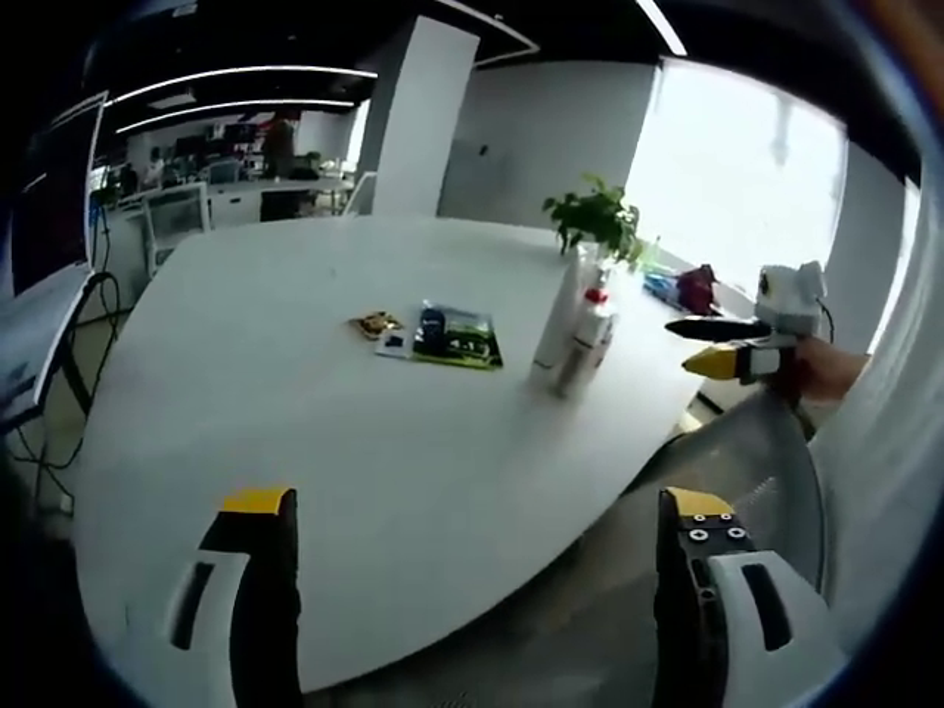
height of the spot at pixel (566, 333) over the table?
3.3 inches
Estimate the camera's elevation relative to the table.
9.0 inches
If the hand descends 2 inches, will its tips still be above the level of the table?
yes
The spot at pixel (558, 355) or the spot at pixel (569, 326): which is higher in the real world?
the spot at pixel (569, 326)
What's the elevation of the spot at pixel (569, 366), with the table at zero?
1.9 inches
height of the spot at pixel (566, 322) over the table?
3.8 inches
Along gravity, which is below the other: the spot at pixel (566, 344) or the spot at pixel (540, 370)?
the spot at pixel (540, 370)
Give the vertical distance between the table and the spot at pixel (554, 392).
0.0 inches
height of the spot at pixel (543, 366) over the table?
1.3 inches
